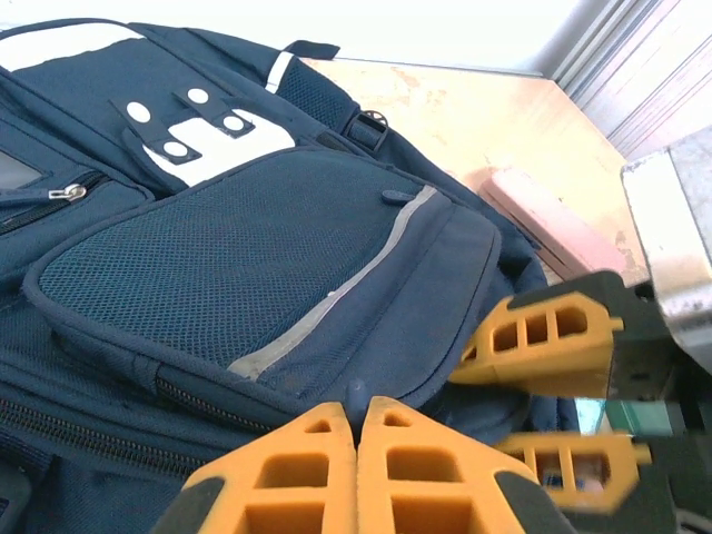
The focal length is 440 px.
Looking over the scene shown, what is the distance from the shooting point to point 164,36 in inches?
13.76

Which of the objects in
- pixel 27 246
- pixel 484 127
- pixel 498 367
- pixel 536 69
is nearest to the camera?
pixel 498 367

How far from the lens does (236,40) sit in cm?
37.6

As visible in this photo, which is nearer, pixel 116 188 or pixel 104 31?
pixel 116 188

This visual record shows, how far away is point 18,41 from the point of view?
0.278 metres

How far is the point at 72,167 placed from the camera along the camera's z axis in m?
0.241

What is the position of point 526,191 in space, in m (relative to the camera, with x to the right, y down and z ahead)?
(0.191, -0.079, 0.470)

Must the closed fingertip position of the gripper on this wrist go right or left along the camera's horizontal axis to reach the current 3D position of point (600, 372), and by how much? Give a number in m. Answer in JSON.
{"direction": "right", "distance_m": 0.084}

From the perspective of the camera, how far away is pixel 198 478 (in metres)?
0.063

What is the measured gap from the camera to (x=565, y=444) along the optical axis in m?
0.127

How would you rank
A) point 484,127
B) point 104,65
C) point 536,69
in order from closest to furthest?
point 104,65, point 484,127, point 536,69

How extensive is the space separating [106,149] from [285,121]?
134 mm

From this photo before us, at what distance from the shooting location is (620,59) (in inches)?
27.90

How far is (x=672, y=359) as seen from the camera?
0.134 meters

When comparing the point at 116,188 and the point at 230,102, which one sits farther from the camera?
the point at 230,102

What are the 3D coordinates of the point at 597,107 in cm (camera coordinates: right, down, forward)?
(43.2, -27.5, 75.2)

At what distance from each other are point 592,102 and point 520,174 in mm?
399

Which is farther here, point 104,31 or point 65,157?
point 104,31

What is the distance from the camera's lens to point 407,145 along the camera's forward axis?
14.06 inches

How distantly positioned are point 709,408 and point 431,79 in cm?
55.5

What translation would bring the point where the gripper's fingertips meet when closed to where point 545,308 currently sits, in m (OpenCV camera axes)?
(0.066, -0.019, 0.056)

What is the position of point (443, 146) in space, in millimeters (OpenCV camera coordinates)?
(108, -138, 508)

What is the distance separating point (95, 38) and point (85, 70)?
40mm

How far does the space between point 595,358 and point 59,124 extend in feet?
0.976

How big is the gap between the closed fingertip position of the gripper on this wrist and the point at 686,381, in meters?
0.115

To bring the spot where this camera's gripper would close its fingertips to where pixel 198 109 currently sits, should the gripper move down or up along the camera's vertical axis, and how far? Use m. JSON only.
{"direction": "up", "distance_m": 0.143}

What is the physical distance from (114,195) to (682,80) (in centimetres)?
78.3
